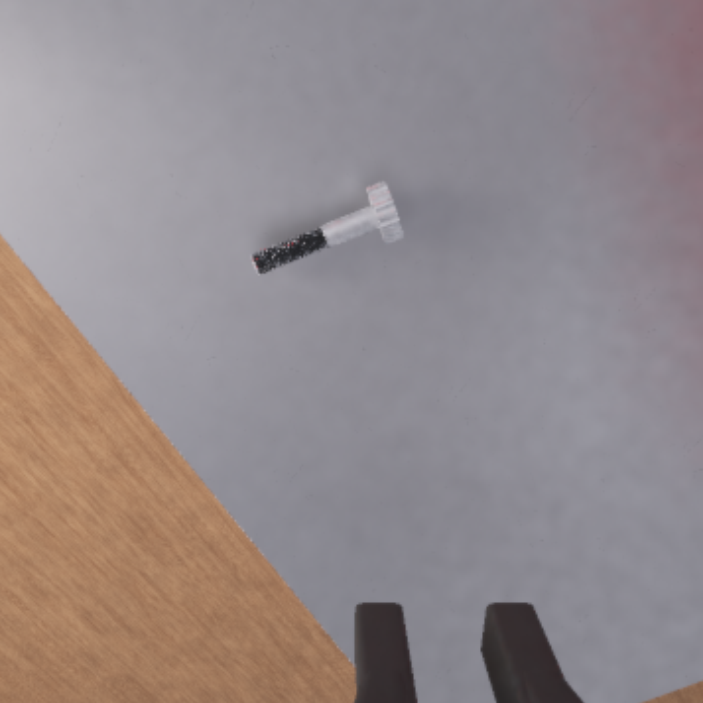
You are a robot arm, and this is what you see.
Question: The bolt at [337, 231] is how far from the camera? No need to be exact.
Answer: 0.40 meters

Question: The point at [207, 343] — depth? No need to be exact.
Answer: 0.45 meters

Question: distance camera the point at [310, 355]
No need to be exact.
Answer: 0.46 meters

